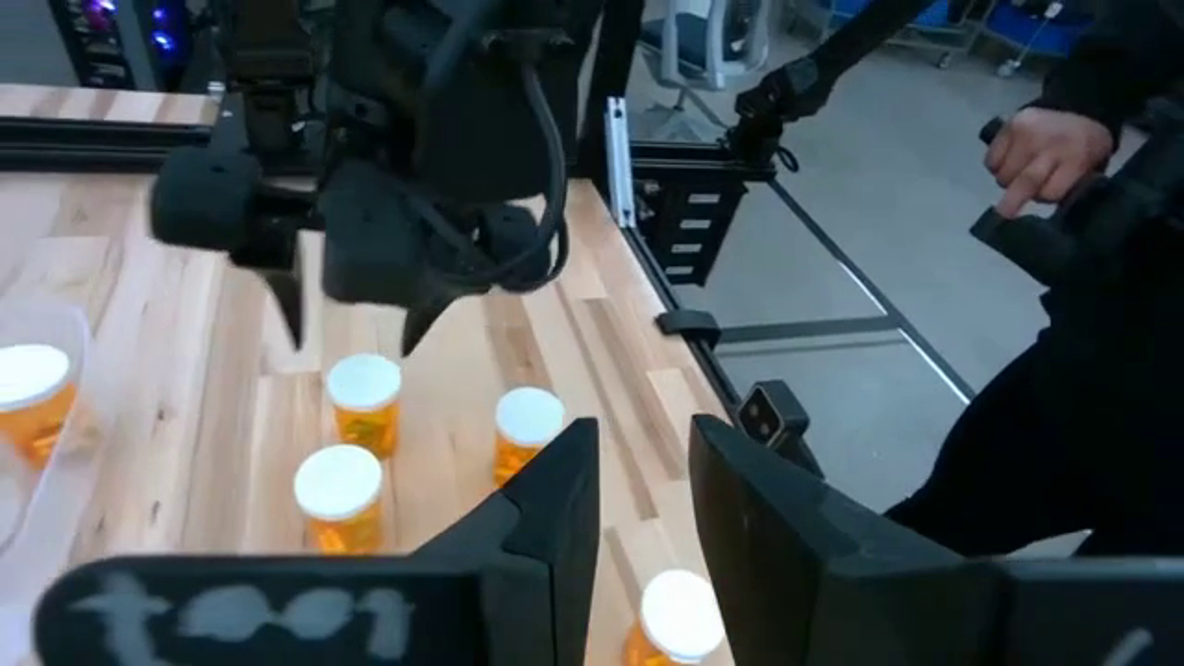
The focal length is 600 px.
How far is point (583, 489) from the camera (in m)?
0.079
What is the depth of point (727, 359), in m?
1.865
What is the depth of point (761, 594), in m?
0.075
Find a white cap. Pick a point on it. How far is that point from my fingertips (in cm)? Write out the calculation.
Where the fingertips would meet: at (651, 443), depth ≈ 11.0 cm
White cap: at (339, 474), depth ≈ 33.2 cm
Forward = object depth - fingertip depth = 33.2 - 11.0 = 22.2 cm
Right of the fingertips ≈ -15.3 cm
Down from the fingertips ≈ 5.7 cm
Straight-line distance = √(forward² + right² + down²) = √(22.2² + (-15.3)² + 5.7²) = 27.6 cm
